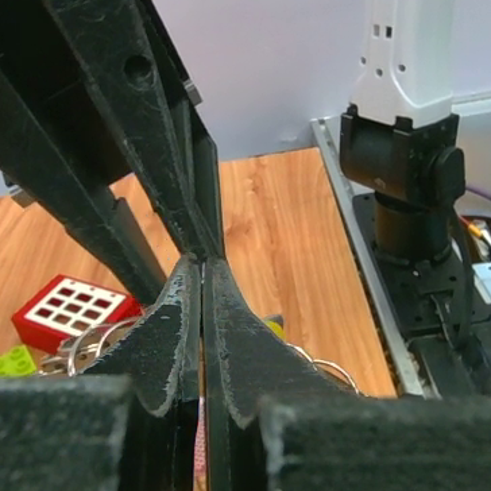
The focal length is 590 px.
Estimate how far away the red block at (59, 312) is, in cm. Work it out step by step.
Real span ≈ 8.7 cm
Endpoints: (18, 332), (109, 290)
Span in the image = √((109 - 18)² + (332 - 290)²) = 100 px
Depth = focal length × real span / span in the image = 590 × 8.7 / 100 = 51.3 cm
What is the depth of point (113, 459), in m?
0.032
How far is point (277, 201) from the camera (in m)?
0.650
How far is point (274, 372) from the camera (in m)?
0.080
